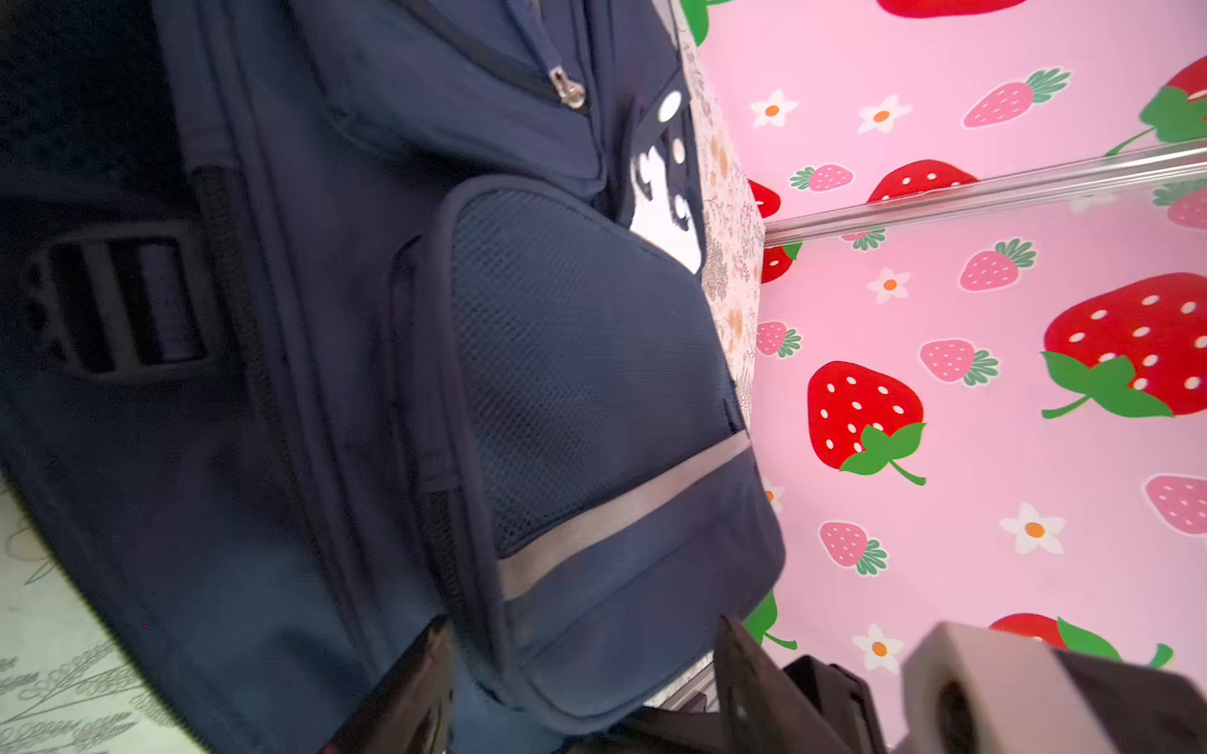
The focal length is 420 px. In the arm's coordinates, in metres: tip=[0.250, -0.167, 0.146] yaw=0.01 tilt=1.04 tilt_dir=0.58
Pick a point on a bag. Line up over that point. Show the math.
Bag: pixel (366, 388)
Going straight down, the gripper lands at: (533, 621)
Offset right in the picture ≈ -0.023 m
Offset up in the picture ≈ 0.053 m
Picture right, in the arm's axes = (cos(yaw), sin(yaw)) = (cos(0.01), sin(0.01)) = (1.000, 0.010)
Picture up, in the arm's axes = (-sin(yaw), cos(yaw)) = (-0.010, 1.000)
Move = offset right × picture right + offset up × picture up = -0.023 × (1.000, 0.010) + 0.053 × (-0.010, 1.000) = (-0.024, 0.053) m
Target = tip + move = (0.250, -0.167) + (-0.024, 0.053) = (0.226, -0.114) m
Length of the move = √((-0.024)² + 0.053²) = 0.058 m
Lined up before moving (within 0.02 m)? 0.058 ≥ 0.02, so no
